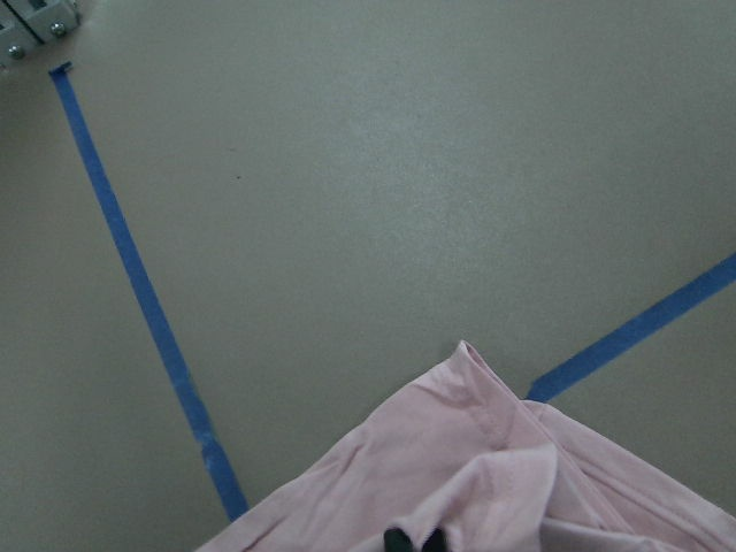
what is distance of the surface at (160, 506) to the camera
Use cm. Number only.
23.8
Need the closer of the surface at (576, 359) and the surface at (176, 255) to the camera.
surface at (576, 359)
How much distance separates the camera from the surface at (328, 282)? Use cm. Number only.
27.0
